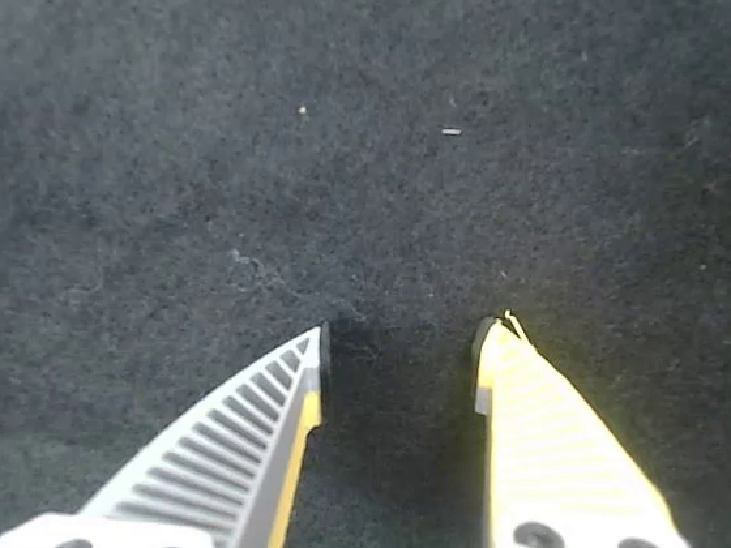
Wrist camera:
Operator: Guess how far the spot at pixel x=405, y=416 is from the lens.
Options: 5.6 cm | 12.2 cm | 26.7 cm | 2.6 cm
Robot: 12.2 cm
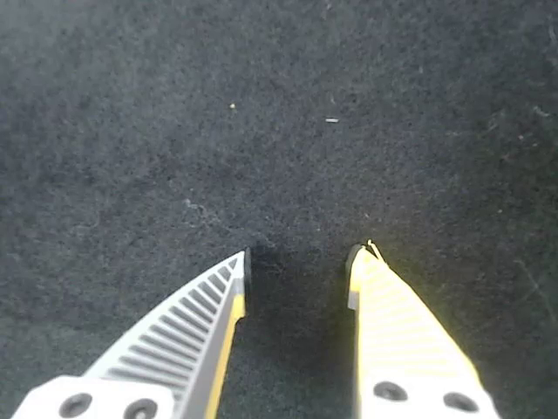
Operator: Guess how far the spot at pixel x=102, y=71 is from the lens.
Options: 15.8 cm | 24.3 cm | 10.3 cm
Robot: 10.3 cm
